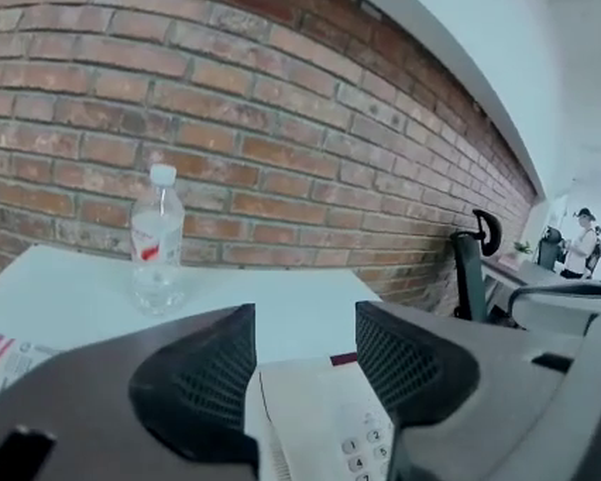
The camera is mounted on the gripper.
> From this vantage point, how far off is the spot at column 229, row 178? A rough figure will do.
40 centimetres
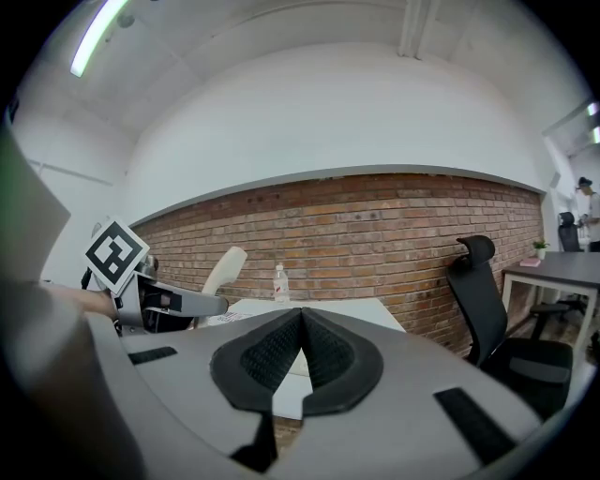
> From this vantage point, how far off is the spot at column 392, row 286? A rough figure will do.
68 centimetres
